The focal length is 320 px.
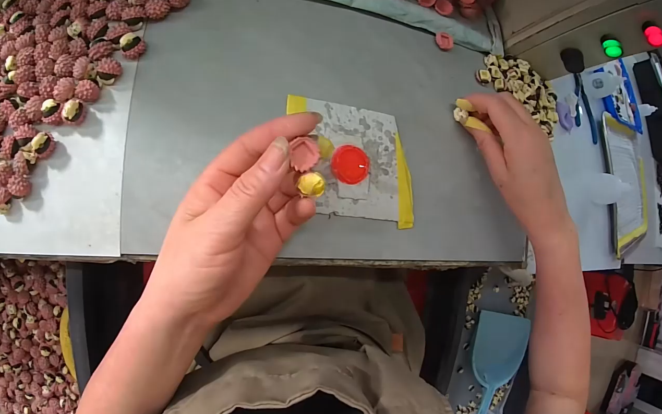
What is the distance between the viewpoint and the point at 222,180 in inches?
7.04

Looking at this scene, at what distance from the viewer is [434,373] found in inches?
21.28

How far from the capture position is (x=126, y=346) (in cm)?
16.9

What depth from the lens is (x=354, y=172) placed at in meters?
0.245

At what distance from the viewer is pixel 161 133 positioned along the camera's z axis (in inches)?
8.20

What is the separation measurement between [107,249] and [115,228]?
1.7 cm

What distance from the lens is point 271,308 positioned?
330 millimetres

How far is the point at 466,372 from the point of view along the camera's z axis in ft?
2.223

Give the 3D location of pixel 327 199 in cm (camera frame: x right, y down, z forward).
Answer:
(-0.3, -0.6, 24.4)

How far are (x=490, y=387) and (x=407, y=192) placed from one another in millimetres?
691

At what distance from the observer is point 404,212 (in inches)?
10.34

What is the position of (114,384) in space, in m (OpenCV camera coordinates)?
(-0.156, 0.128, 0.168)

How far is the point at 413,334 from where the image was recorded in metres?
0.414

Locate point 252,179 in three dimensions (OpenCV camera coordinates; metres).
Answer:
(-0.042, -0.015, 0.168)
